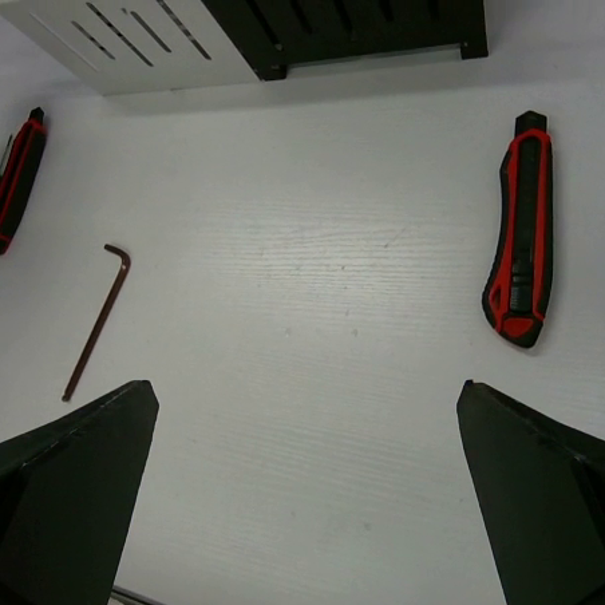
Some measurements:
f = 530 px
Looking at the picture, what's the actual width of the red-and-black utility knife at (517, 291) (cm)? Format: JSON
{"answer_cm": 3.1}
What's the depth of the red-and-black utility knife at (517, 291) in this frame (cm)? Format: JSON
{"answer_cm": 32.5}
